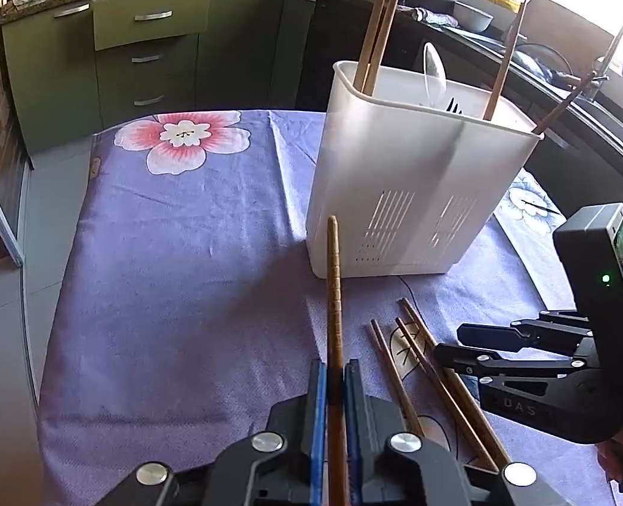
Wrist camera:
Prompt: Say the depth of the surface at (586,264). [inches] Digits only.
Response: 5.1

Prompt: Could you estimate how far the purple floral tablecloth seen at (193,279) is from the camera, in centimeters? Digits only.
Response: 27.3

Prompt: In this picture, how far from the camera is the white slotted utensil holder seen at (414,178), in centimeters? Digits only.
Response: 22.0

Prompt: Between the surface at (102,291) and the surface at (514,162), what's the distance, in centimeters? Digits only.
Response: 31.5

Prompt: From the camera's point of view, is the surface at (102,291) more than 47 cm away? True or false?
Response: False

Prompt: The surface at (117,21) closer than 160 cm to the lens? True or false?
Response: True

